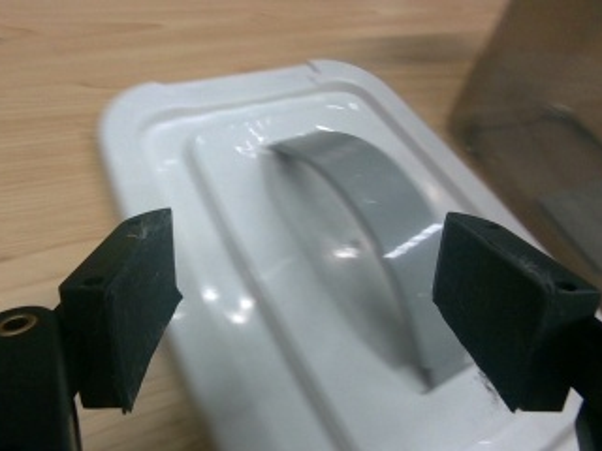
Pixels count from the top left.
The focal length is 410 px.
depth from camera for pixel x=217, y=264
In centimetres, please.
16.5 centimetres or so.
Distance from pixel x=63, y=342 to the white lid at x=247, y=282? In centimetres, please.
Around 10.3 centimetres, point to point.
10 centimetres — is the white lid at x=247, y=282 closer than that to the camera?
No.
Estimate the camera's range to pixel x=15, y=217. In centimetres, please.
15.4 centimetres or so.
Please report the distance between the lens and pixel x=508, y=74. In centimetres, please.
22.2 centimetres or so.
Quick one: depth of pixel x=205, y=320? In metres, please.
0.150 metres or so.
